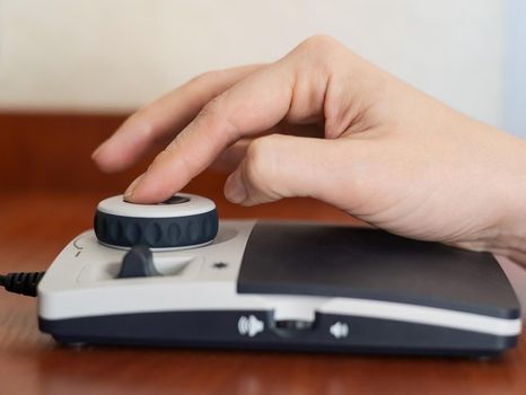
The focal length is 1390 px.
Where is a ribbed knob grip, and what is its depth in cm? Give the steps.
Location: (156, 224)
Opposite edges: (94, 224), (218, 224)
Size in the image = 218 - 94 = 124 px
Actual size ≈ 4.7 cm
Depth = focal length × actual size / size in the image = 1390 × 4.7 / 124 = 52.7 cm
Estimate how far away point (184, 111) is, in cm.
61.9
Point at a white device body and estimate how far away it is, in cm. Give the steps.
Location: (215, 289)
Opposite edges: (45, 275), (519, 323)
Size in the image = √((519 - 45)² + (323 - 275)²) = 476 px
Actual size ≈ 16.5 cm
Depth = focal length × actual size / size in the image = 1390 × 16.5 / 476 = 48.2 cm
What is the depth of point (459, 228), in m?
0.561
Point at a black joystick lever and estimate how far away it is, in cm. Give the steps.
Location: (138, 263)
Opposite edges: (117, 273), (152, 256)
Size in the image = √((152 - 117)² + (273 - 256)²) = 39 px
Actual size ≈ 1.4 cm
Depth = focal length × actual size / size in the image = 1390 × 1.4 / 39 = 49.9 cm
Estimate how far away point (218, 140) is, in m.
0.555
